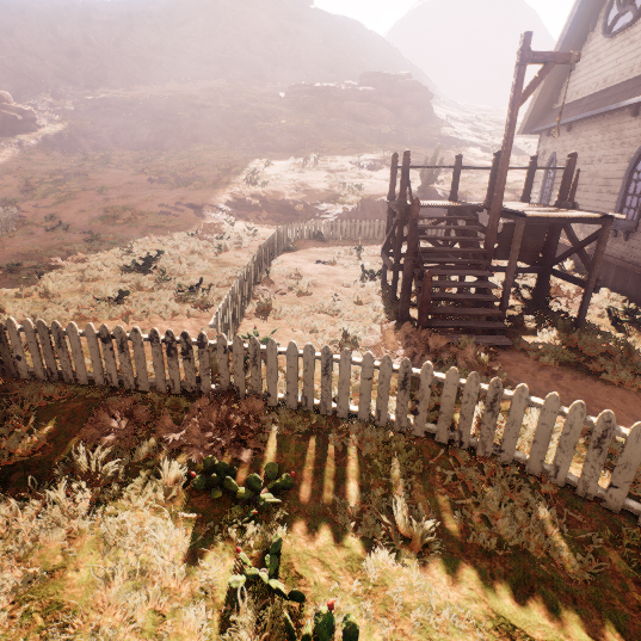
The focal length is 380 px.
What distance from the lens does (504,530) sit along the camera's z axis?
367 centimetres

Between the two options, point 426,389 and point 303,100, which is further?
point 303,100

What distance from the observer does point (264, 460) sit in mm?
4516

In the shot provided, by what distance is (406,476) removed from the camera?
14.4ft

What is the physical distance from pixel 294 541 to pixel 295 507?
1.36 ft

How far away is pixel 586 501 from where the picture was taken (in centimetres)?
406

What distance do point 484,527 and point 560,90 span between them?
18184 millimetres

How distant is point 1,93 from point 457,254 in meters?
47.3

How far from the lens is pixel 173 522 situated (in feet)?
11.6

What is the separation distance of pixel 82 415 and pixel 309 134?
1497 inches

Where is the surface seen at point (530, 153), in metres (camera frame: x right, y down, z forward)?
(21.10, -16.93, 39.49)

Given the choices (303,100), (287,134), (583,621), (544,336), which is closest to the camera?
(583,621)

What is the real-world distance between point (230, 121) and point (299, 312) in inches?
1570

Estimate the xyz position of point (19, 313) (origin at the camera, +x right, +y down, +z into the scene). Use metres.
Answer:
(-7.11, -0.17, 8.63)

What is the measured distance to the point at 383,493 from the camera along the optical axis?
412 centimetres

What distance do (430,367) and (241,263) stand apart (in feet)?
33.4

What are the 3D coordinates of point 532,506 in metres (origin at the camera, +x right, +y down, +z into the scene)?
(2.10, 1.84, 3.95)

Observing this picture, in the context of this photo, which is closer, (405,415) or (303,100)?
(405,415)

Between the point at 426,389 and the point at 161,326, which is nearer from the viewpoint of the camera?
the point at 426,389

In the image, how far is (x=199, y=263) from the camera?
13.5 meters

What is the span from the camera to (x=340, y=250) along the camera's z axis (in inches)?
644

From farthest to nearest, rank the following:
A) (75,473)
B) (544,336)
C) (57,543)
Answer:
1. (544,336)
2. (75,473)
3. (57,543)

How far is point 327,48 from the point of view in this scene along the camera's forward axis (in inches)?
2463
